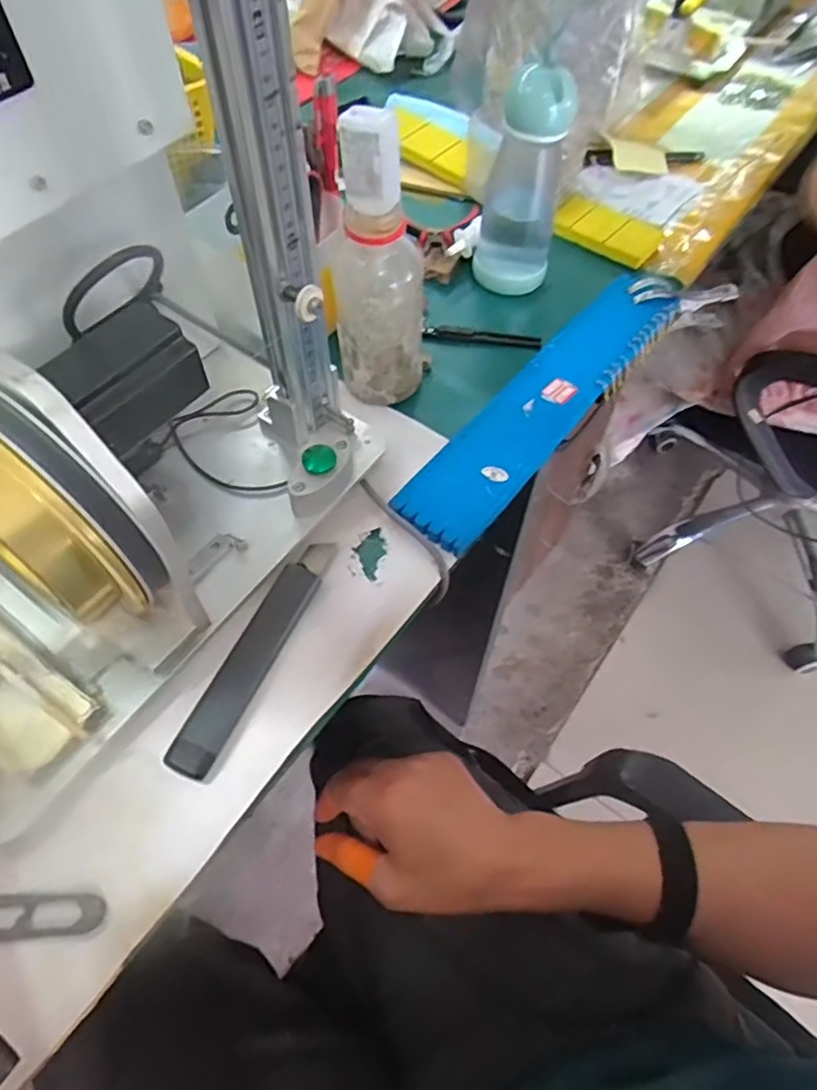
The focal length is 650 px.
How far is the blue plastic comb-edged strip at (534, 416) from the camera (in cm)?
52.8
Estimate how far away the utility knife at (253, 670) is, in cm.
41.1
